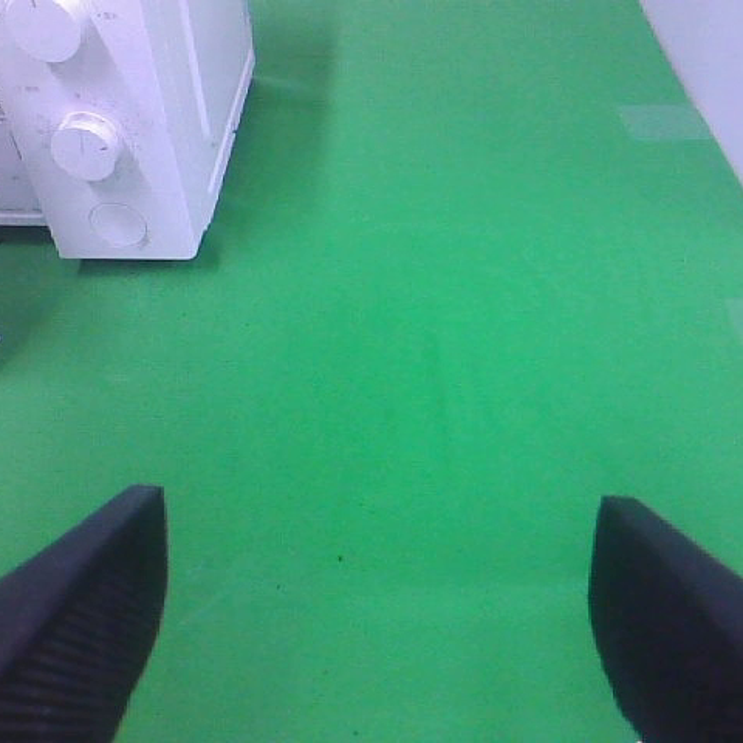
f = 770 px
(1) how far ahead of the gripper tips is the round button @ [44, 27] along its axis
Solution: 32 centimetres
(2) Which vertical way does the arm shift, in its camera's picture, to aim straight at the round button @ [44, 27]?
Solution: up
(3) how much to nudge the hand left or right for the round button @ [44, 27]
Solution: 17 centimetres left
